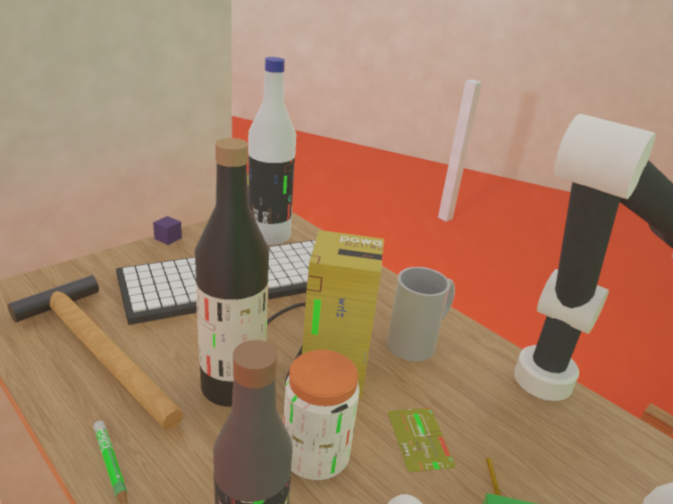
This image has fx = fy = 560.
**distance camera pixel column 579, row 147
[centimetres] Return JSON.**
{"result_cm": 46.1}

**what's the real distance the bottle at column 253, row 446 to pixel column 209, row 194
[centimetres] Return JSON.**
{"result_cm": 88.0}

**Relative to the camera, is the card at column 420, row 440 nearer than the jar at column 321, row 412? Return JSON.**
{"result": false}

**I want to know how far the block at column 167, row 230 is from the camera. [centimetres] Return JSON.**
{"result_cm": 92.6}

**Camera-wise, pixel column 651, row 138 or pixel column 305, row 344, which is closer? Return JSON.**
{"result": "pixel column 651, row 138"}

